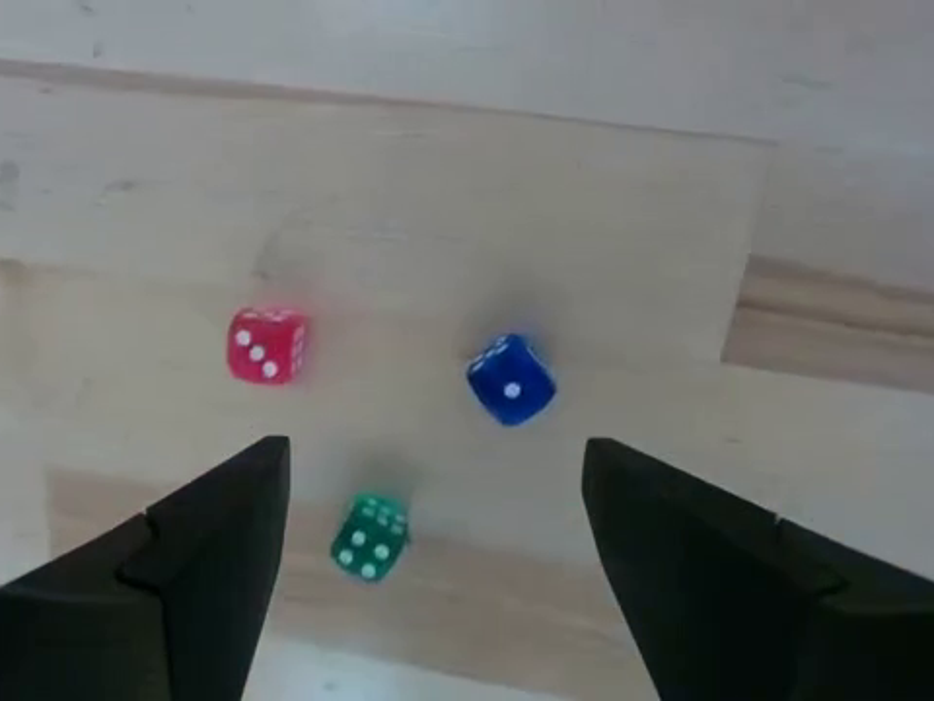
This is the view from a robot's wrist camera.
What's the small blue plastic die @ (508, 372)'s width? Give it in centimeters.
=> 1.4 centimeters.
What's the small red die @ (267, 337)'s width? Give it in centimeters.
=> 1.6 centimeters.
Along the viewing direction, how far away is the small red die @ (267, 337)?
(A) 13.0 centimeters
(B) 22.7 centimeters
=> A
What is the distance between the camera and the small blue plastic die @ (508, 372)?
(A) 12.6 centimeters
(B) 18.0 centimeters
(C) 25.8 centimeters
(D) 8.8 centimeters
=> A
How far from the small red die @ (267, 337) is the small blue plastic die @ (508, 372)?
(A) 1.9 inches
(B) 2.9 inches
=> A
